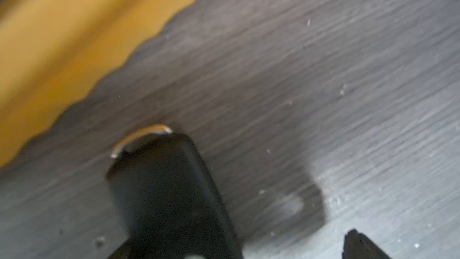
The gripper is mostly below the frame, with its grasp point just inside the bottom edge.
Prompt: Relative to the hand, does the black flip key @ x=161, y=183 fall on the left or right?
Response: left

